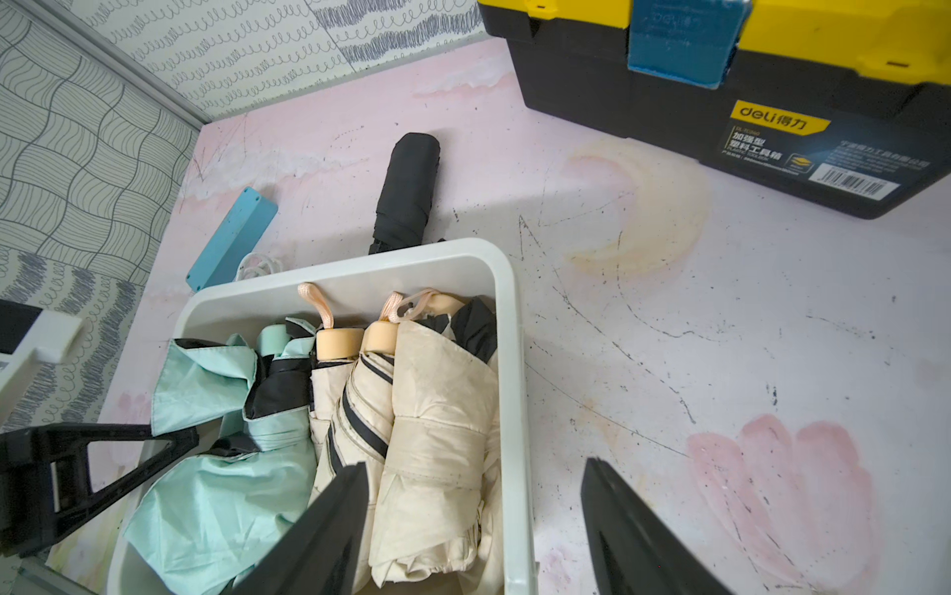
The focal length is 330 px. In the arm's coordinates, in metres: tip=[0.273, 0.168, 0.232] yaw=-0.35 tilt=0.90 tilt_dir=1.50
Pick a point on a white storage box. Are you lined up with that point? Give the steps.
White storage box: at (463, 267)
Going straight down, the gripper lands at: (527, 463)
Offset right in the image ≈ -0.035 m
Offset up in the image ≈ 0.107 m
Image right, in the arm's axes = (cos(yaw), sin(yaw)) = (cos(-0.35), sin(-0.35)) = (0.939, -0.343)
Image up, in the arm's axes = (-sin(yaw), cos(yaw)) = (0.343, 0.939)
Move = offset right × image right + offset up × image up = -0.035 × (0.939, -0.343) + 0.107 × (0.343, 0.939) = (0.004, 0.112) m
New position = tip + move = (0.273, 0.168) + (0.004, 0.112) = (0.277, 0.280) m
Length of the move = √(0.004² + 0.112²) = 0.112 m
Lined up (within 0.02 m)? 0.112 ≥ 0.02, so no
